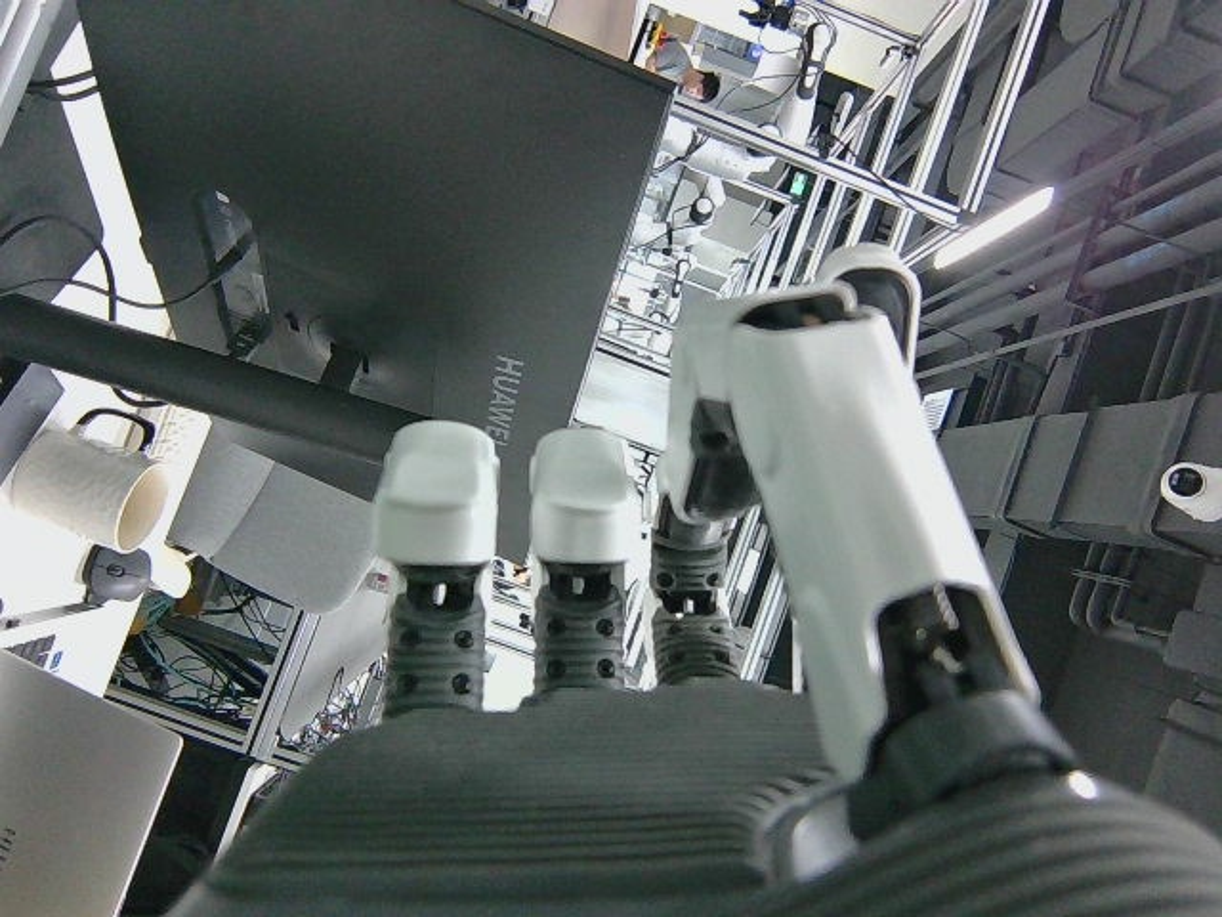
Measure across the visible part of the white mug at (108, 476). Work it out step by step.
Actual size ≈ 11.8 cm
Edges: (32, 442), (165, 501)
Apparent size = sqrt((165 - 32)^2 + (501 - 442)^2) = 145 px
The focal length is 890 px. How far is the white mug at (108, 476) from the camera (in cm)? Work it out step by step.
Depth = focal length * actual size / apparent size = 890 * 11.8 / 145 = 72.4 cm
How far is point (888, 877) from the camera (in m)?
0.07
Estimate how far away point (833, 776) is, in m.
0.09
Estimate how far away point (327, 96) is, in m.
0.46
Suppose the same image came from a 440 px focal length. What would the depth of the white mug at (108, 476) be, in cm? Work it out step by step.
Depth = focal length * actual size / apparent size = 440 * 11.8 / 145 = 35.8 cm
